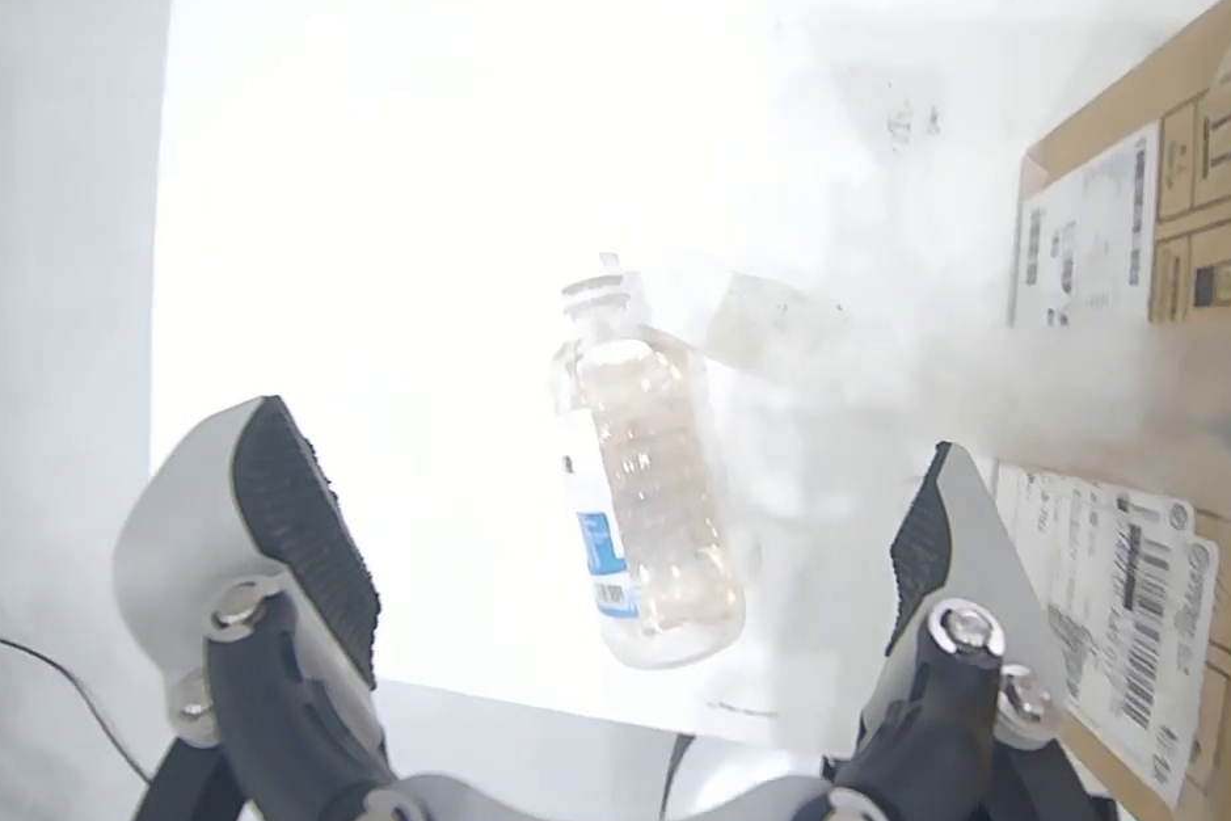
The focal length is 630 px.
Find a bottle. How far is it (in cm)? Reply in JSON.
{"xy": [637, 463], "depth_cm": 26.3}
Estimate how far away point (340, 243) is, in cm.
33.9
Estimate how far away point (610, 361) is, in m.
0.273
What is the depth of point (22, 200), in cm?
105.6
